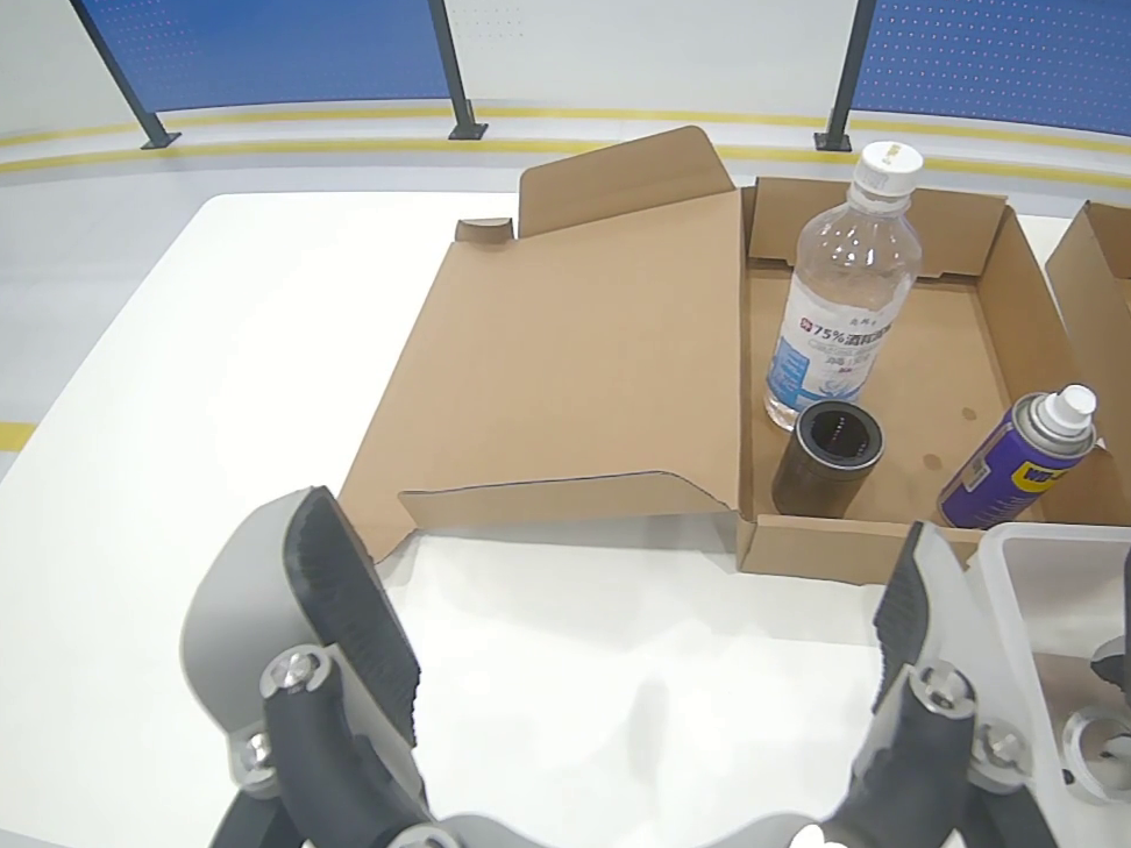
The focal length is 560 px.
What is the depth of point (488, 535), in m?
0.368
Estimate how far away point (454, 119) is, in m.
2.282
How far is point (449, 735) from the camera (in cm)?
30.5
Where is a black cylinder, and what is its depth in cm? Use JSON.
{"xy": [830, 455], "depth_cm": 30.7}
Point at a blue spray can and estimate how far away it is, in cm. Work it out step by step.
Location: (1015, 455)
Edge pixels: (994, 429), (1047, 489)
Size in the image = √((1047 - 994)² + (489 - 429)²) = 80 px
Physical size ≈ 4.3 cm
Depth = focal length · physical size / size in the image = 560 · 4.3 / 80 = 30.1 cm
